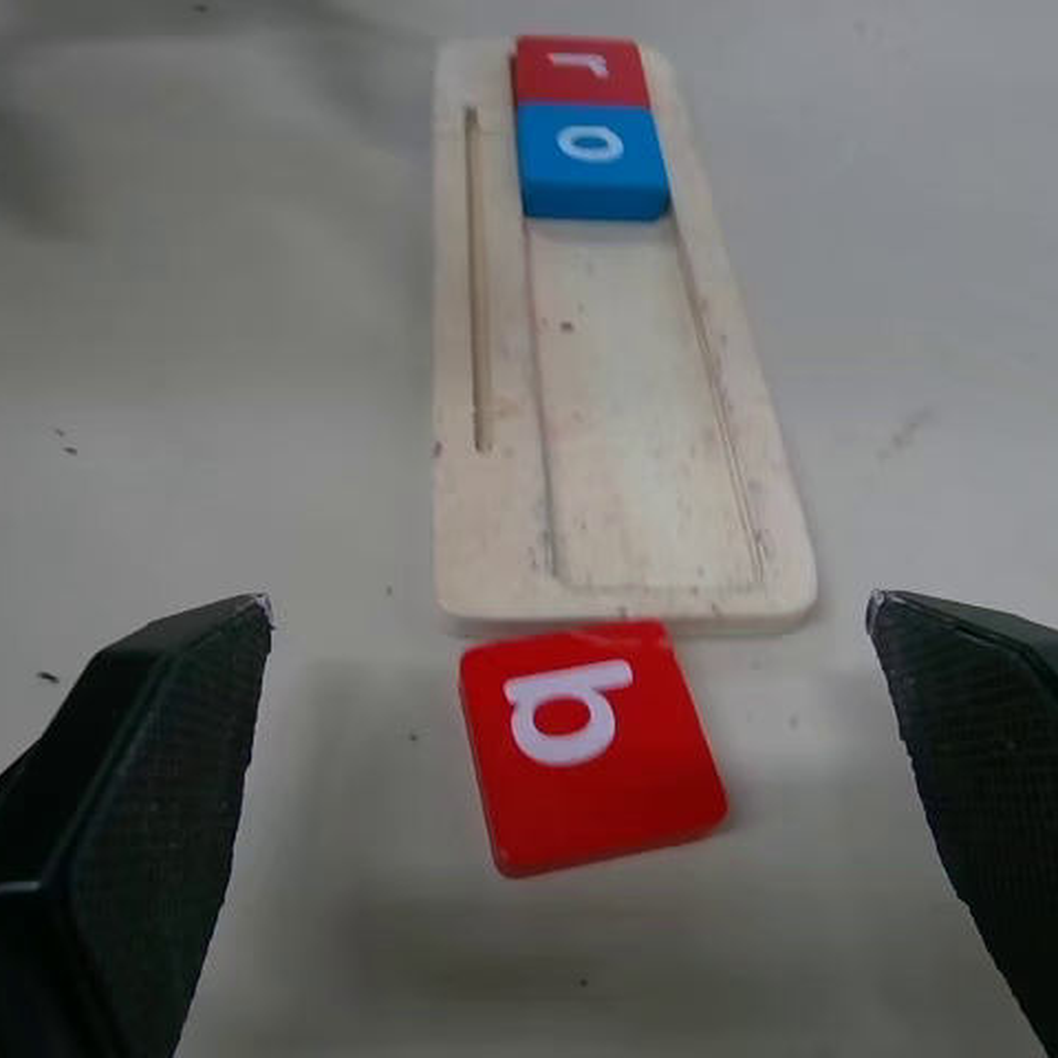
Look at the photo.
From this vantage point, how far off is the wooden tray? Tell me briefly.
Estimated at 14.5 centimetres.
Please work out how wide the blue block is. Tell me briefly.
The blue block: about 3.0 centimetres.
How far into the scene is the blue block, counting from the camera? Tell me briefly.
18.4 centimetres.
